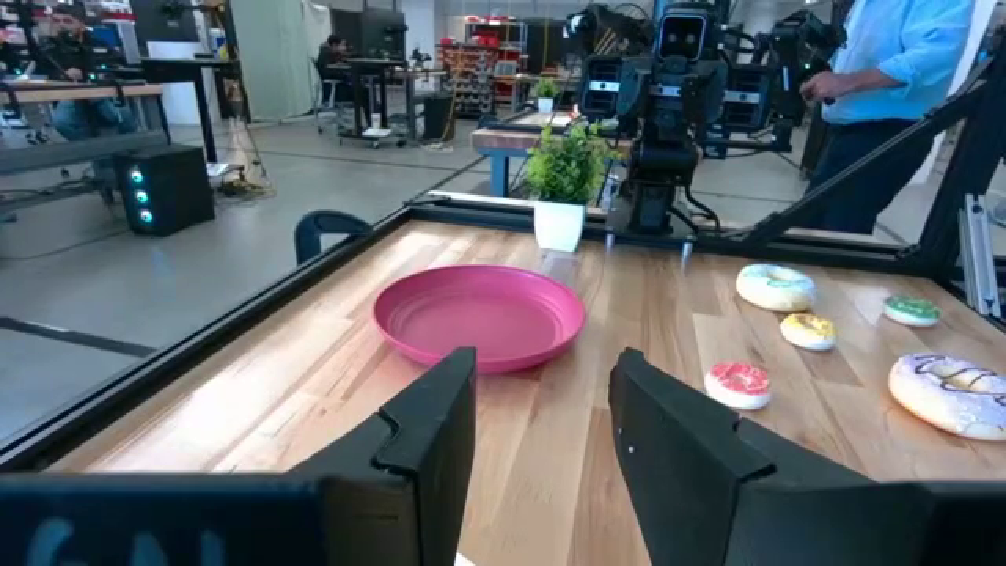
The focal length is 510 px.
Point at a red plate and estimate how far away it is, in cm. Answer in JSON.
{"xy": [497, 308], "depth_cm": 52.9}
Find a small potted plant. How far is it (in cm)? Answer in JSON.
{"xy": [568, 156], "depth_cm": 66.8}
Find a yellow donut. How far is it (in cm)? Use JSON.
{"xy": [808, 330], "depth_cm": 48.8}
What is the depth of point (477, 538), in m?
0.276
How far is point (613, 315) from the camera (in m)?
0.536
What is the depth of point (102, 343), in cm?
215.2
